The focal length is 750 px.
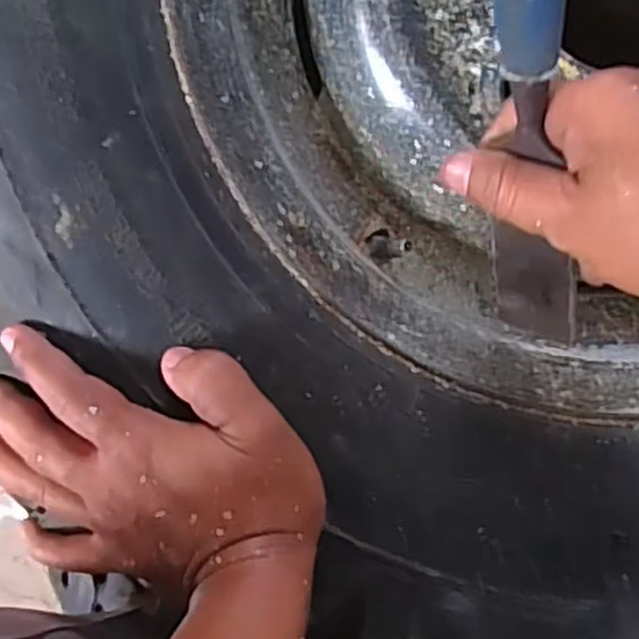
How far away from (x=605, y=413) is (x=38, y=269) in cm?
27.2

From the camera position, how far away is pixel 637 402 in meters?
0.369

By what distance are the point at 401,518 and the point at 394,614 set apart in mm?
49

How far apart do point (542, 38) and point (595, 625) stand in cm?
26.4

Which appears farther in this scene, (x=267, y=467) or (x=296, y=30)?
(x=296, y=30)

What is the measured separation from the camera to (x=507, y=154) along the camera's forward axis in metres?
0.277

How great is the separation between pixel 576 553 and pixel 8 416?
264mm

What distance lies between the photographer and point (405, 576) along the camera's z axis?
346 mm

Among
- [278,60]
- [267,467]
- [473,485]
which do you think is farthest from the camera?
[278,60]

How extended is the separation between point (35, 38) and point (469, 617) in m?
0.318

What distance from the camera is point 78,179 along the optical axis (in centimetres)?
31.9

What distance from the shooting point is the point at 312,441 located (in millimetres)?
336

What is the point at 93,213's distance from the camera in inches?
12.61

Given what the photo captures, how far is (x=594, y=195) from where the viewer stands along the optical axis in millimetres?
245

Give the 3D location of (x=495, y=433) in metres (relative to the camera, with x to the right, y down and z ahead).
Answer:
(0.084, 0.054, 0.354)

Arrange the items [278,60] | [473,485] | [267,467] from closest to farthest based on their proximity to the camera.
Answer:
[267,467]
[473,485]
[278,60]

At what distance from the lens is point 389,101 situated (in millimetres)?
356

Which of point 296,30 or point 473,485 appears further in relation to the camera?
point 296,30

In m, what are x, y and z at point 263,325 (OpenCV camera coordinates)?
(-0.024, 0.002, 0.338)

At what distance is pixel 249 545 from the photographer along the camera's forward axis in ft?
0.988

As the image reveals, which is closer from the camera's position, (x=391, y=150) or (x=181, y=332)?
(x=181, y=332)

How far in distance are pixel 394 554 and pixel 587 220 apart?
0.576ft

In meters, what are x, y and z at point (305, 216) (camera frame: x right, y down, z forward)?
(-0.006, -0.050, 0.360)
